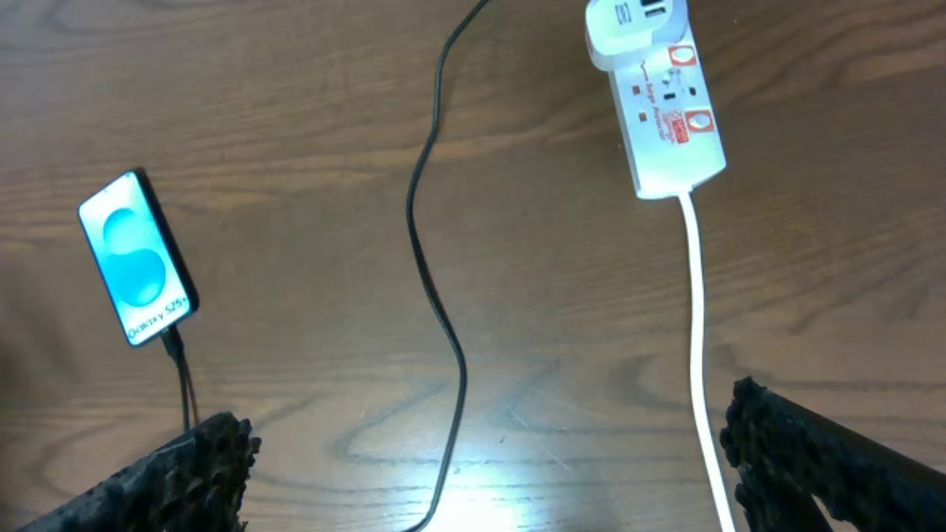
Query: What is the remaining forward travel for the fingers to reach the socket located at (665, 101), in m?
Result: 0.306 metres.
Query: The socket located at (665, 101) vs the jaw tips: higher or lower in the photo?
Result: Higher.
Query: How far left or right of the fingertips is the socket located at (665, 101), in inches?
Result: Right 5.7 inches.
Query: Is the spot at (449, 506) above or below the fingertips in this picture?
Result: Below.
